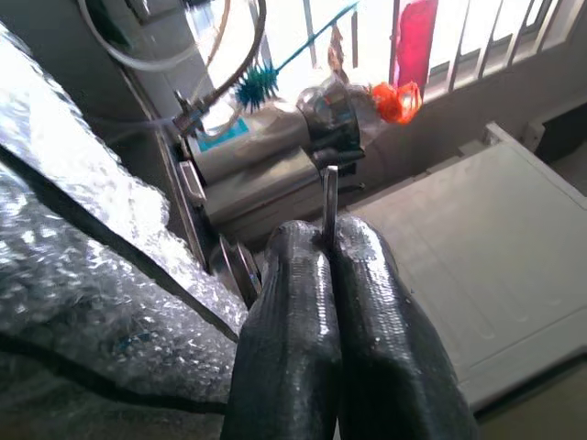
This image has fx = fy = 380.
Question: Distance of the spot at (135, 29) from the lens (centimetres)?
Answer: 56.0 centimetres

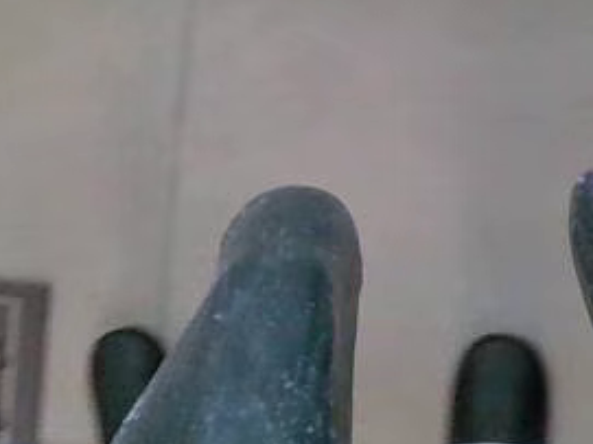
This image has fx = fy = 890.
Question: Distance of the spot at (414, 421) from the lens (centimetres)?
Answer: 66.3 centimetres

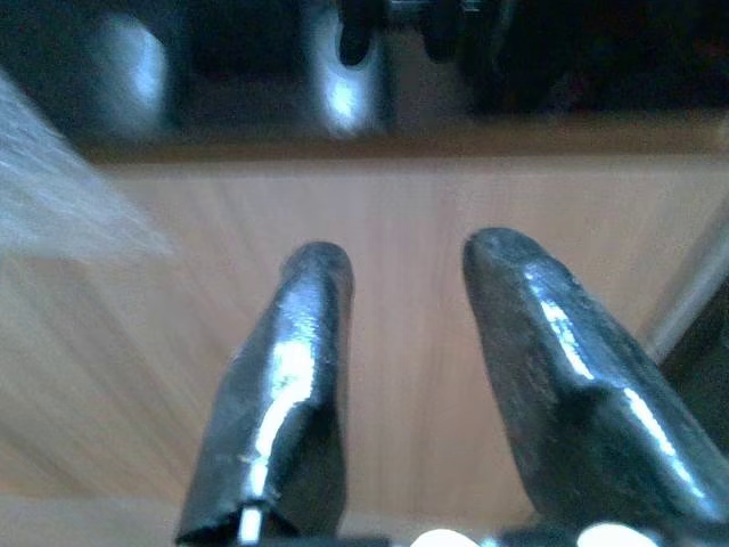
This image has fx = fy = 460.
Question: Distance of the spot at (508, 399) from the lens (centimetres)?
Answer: 7.7 centimetres

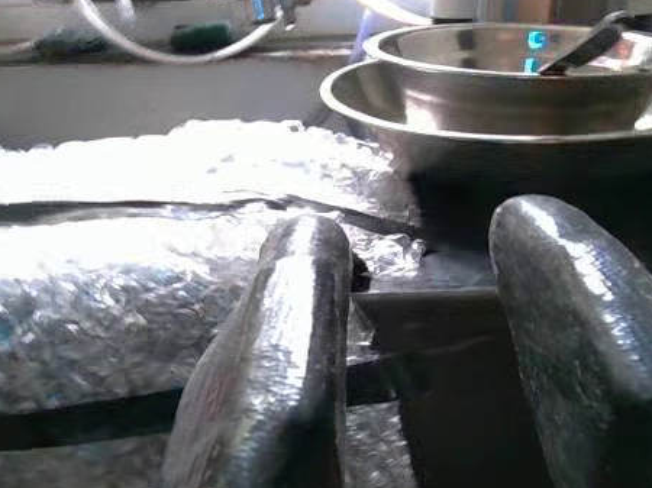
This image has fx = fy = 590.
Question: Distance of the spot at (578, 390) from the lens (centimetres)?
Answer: 6.5 centimetres

